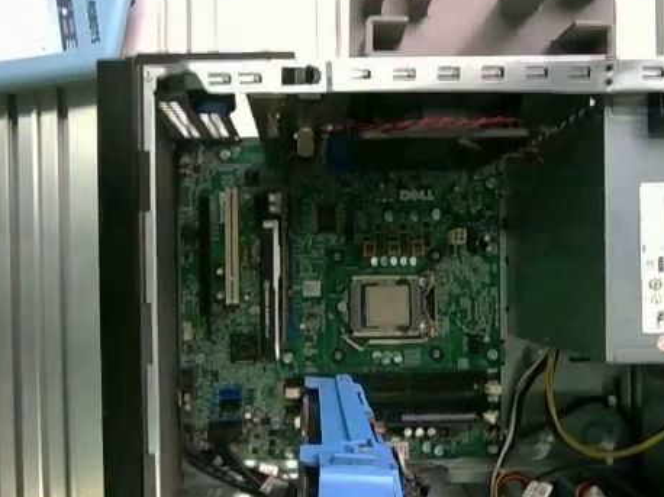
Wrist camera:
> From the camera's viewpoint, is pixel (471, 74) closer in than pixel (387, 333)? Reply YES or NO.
YES.
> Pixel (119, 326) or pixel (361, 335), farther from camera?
Pixel (361, 335).
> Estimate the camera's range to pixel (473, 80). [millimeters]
289 millimeters.
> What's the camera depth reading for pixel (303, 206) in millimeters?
439 millimeters.
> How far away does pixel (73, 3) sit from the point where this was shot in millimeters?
419 millimeters.
